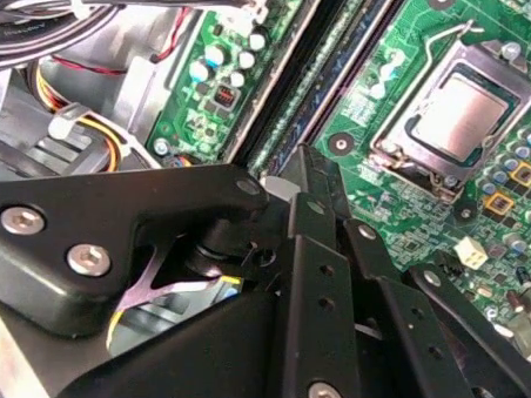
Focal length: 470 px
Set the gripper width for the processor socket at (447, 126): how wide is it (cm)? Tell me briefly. The processor socket at (447, 126) measures 6.6 centimeters across.
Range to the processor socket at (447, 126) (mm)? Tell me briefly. The camera sees the processor socket at (447, 126) at a depth of 208 millimeters.
